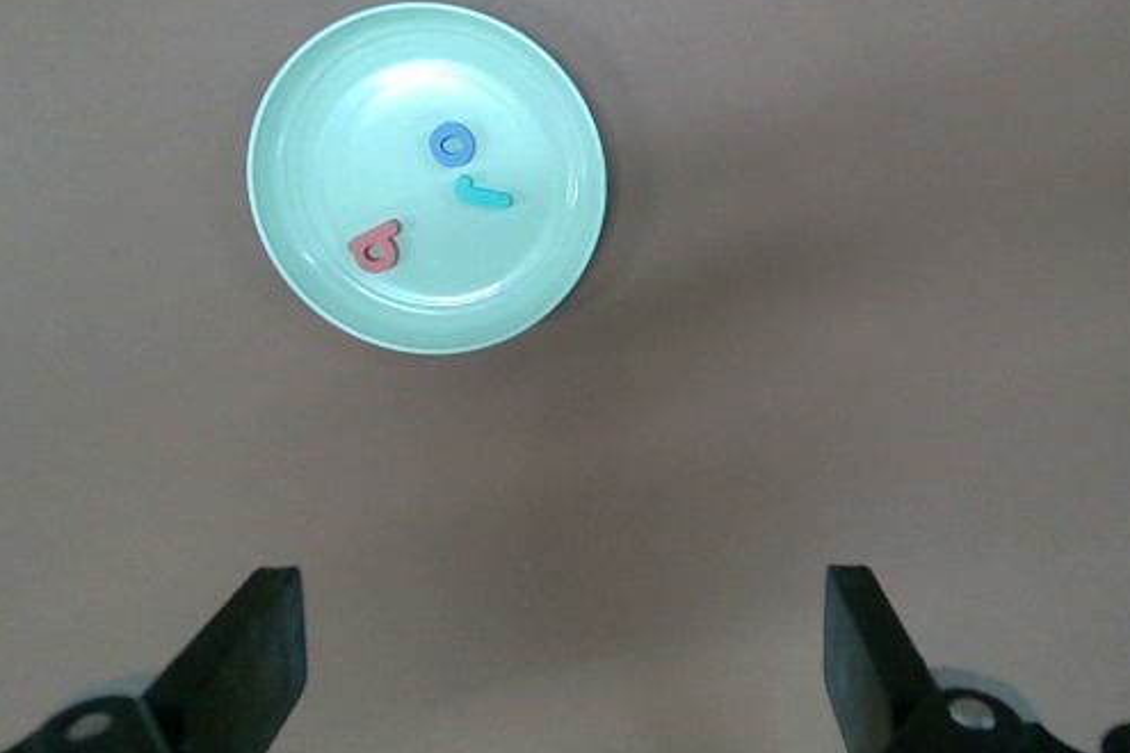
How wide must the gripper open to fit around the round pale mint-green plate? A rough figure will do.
20 cm.

